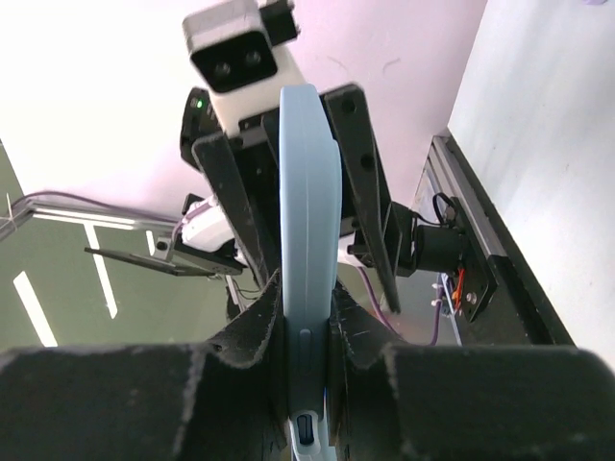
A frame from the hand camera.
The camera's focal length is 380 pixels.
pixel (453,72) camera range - 66 cm
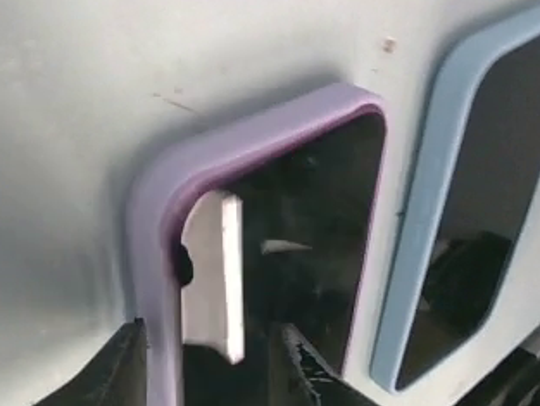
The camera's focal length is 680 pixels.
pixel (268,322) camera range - 18 cm
